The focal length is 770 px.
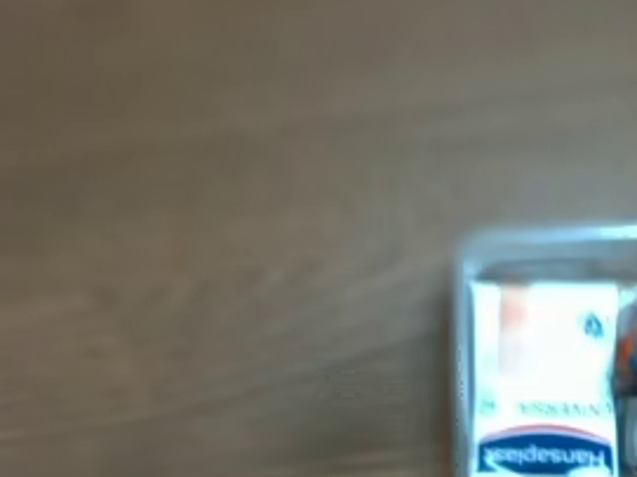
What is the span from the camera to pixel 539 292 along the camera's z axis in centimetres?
40.4

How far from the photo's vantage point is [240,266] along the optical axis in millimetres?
480

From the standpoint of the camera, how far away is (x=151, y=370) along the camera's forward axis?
47.6 cm

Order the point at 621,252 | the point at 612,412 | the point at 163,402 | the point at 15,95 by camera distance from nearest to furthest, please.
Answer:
the point at 612,412 → the point at 621,252 → the point at 163,402 → the point at 15,95

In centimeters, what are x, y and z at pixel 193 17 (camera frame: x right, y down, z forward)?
(-7.5, -13.9, 52.0)

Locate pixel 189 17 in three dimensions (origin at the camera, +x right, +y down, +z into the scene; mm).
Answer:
(-78, -139, 521)

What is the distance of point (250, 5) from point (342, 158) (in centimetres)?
11.8

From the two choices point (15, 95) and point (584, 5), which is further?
point (15, 95)

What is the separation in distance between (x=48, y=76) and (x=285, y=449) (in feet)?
0.92

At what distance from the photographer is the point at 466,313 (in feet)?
1.33

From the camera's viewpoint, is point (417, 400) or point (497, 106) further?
point (497, 106)

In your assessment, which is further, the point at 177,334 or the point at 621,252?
the point at 177,334

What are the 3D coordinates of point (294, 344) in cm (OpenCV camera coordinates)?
(-1.3, 6.4, 46.4)

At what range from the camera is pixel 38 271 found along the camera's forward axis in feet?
1.65

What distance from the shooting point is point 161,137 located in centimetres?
50.7

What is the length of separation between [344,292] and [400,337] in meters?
0.04

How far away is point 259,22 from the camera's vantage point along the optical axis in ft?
1.68

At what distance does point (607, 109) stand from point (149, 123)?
0.29m

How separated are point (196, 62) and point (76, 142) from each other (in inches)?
3.50

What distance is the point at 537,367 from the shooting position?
39.1 centimetres

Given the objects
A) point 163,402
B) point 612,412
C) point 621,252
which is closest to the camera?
point 612,412

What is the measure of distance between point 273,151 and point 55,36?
161 mm

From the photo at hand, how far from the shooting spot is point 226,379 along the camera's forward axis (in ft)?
1.53
